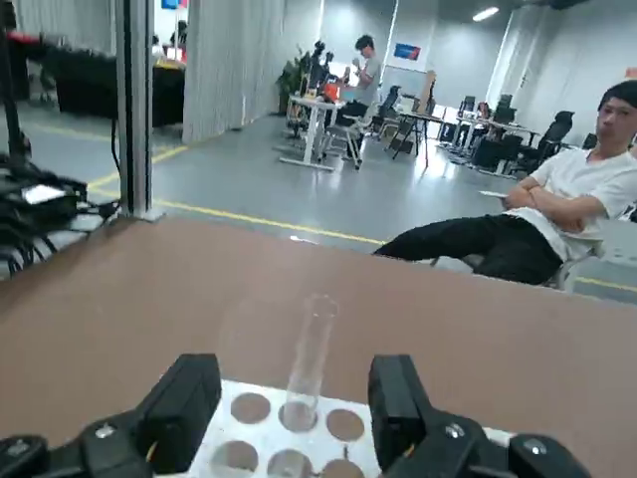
Depth estimate for pixel [460, 56], please. Measure in metres. No need to be exact. Digits only. -> 6.2
How much extra depth does pixel [98, 55] have over pixel [430, 251]? Measure in metres. No need to be exact. Digits only. -> 3.0
How far back from the lens is pixel [453, 177]? Measure in metres. No need to be exact. Digits only. -> 5.3
How much distance separates the camera from pixel [591, 206]? Measure in metres. No need to be exact. Digits only. -> 1.5
How far from the camera would you say pixel [520, 271] is? Measure in metres. No need to be exact. Digits only. -> 1.4
what is distance of pixel [497, 23] to the camera
Measure in metres. No need to be exact. Digits only. -> 5.9
If I drew a straight line from pixel [430, 251] to pixel [98, 55], how long would it be? Measure in metres. No need to be exact. Digits only. -> 4.9
